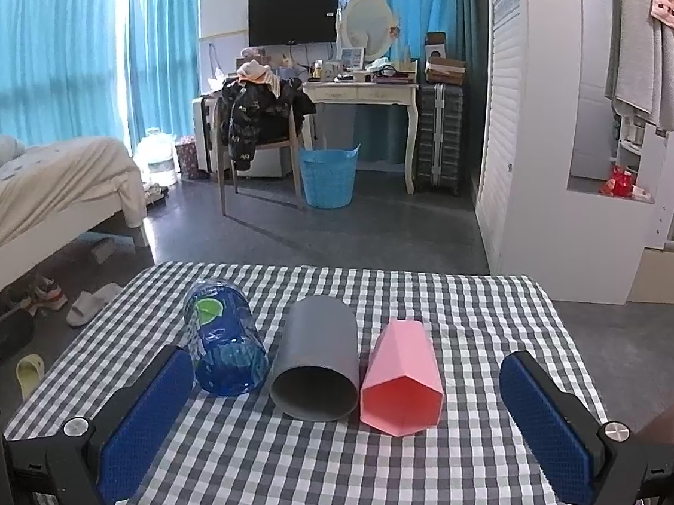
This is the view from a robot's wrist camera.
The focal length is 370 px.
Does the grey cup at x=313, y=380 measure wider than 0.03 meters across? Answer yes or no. Yes.
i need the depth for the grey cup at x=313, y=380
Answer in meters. About 0.32 meters.
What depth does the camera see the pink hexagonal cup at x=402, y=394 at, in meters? About 0.25 meters.
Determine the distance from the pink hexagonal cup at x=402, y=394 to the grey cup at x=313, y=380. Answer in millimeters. About 98 millimeters.
